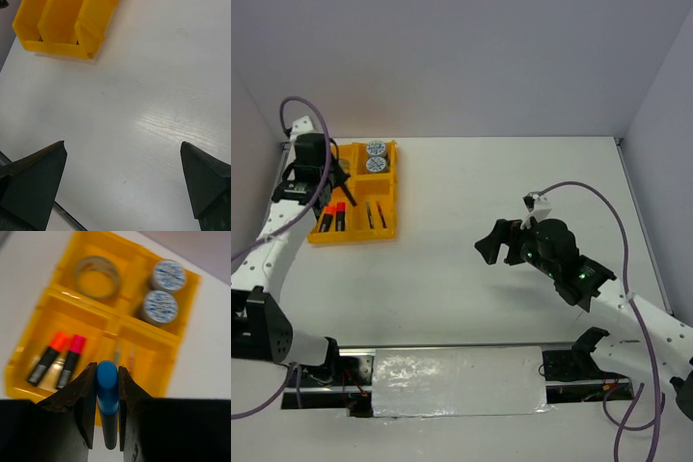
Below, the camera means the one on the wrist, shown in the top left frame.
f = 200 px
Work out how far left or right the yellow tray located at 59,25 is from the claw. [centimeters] 16.2 cm left
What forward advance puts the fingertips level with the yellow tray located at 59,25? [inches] approximately 15.2 in
